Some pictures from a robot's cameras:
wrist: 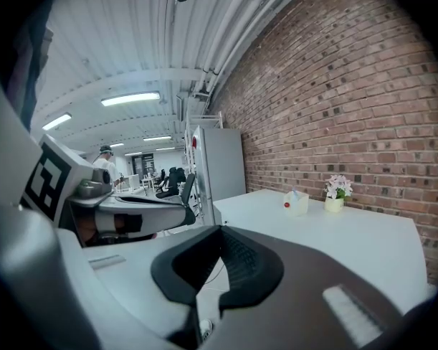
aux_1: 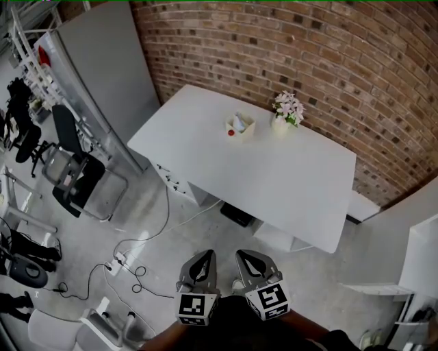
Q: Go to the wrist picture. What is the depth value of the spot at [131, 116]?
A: about 2.5 meters
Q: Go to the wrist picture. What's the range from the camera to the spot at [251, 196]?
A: about 0.9 meters
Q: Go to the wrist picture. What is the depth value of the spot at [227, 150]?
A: about 1.2 meters
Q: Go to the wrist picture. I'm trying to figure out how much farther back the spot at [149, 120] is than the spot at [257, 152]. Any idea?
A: about 1.8 meters
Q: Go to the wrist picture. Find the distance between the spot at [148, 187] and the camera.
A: about 4.4 meters
